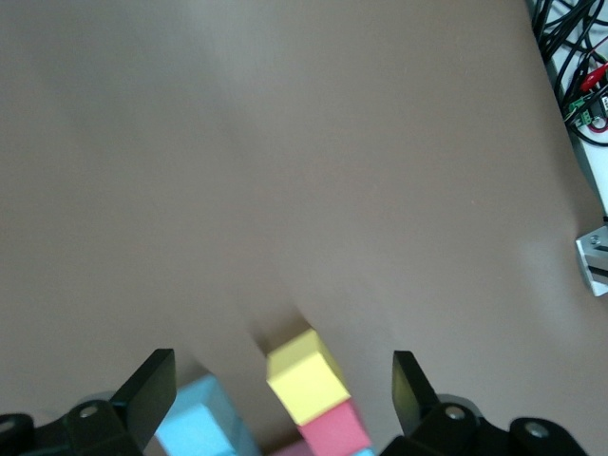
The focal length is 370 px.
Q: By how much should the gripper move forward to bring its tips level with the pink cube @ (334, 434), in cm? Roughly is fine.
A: 22
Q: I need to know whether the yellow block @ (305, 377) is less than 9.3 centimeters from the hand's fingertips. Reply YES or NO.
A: NO
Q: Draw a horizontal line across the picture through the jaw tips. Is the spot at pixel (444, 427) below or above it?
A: below
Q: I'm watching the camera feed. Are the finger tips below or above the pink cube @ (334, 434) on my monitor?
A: above
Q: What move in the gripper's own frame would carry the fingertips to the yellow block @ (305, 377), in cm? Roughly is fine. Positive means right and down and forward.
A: 1, 11, 20
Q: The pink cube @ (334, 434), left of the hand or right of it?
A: right
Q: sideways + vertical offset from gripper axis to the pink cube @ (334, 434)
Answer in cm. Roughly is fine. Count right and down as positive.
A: 4, 18
